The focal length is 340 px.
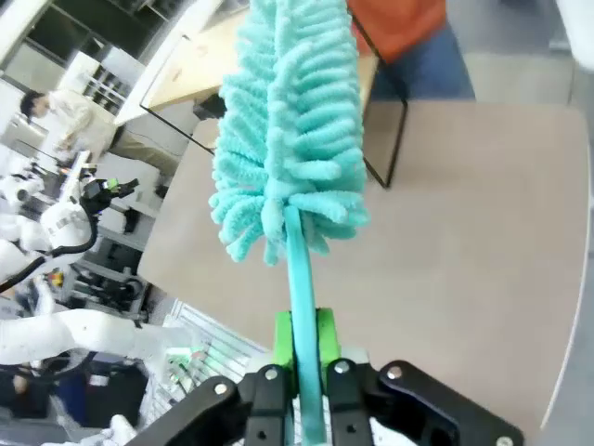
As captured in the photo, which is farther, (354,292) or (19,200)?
(19,200)

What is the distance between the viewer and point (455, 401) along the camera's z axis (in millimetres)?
91

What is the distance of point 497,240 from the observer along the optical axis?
19.23 inches

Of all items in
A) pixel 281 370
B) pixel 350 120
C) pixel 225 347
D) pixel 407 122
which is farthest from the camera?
pixel 225 347

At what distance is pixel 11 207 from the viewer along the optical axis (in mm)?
1341

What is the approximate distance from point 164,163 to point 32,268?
2.186 metres

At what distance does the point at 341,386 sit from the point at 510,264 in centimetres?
48.5

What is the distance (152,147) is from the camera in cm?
247.5

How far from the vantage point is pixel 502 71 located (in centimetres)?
135.2

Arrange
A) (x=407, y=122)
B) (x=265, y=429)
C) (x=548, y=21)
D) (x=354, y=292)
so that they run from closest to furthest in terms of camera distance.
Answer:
(x=265, y=429), (x=354, y=292), (x=407, y=122), (x=548, y=21)

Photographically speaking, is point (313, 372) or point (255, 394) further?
point (313, 372)

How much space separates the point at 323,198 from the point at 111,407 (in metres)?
2.463

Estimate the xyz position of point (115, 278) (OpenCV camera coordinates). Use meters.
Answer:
(-1.323, 0.355, 2.169)

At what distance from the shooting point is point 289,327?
0.143 m

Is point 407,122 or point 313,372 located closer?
point 313,372

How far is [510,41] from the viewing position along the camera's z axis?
1.332 meters

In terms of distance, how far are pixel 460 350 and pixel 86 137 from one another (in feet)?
8.182

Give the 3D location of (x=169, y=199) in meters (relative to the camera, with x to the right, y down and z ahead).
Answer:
(-0.446, -0.104, 1.103)

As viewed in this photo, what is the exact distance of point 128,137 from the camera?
7.601 ft

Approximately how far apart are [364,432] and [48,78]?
664.9 cm

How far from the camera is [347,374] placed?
4.38 inches

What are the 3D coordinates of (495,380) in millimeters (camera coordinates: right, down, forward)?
(306, 234, 420)

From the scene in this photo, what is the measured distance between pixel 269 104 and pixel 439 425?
15.3 cm
